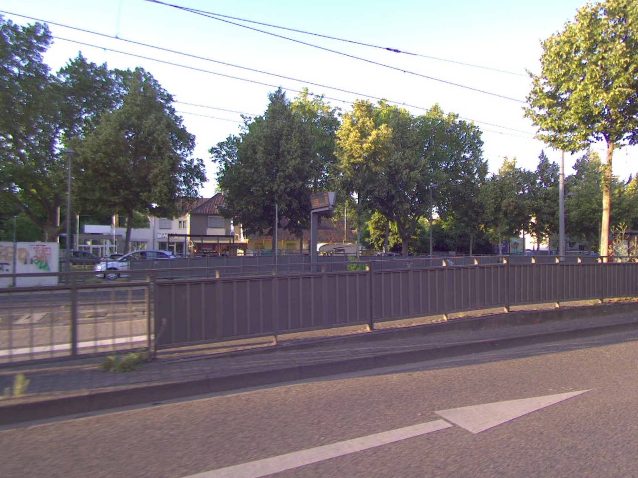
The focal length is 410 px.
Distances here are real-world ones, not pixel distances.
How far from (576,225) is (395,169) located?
28.6 metres

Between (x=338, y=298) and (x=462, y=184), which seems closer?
(x=338, y=298)

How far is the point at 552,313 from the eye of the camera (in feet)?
24.3

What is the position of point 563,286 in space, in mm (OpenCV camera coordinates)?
(4836, 911, 7877)

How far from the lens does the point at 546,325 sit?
6609mm

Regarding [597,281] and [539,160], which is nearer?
[597,281]

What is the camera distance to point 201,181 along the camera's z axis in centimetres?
3795

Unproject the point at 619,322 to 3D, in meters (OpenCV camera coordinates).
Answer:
(5.63, 1.50, 7.41)

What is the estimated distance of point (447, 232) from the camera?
65.5 meters

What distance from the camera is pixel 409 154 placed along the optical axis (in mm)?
33457

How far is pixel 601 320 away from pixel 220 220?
52.0 meters

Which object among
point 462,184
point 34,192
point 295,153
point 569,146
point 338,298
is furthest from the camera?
point 462,184

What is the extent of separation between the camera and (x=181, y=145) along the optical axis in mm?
37187

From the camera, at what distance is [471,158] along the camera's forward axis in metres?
38.3

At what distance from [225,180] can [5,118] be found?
13488mm

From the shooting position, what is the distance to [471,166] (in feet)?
128

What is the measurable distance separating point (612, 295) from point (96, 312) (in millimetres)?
10446

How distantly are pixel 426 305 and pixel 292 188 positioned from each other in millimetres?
23599

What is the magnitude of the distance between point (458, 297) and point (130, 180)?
25.1 m

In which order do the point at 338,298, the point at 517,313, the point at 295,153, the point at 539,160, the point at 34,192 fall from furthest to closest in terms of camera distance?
1. the point at 539,160
2. the point at 34,192
3. the point at 295,153
4. the point at 517,313
5. the point at 338,298

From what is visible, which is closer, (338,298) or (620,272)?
(338,298)

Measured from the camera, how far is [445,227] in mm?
63723

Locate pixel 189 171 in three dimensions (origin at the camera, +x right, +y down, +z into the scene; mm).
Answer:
(-11476, -5743, 37519)
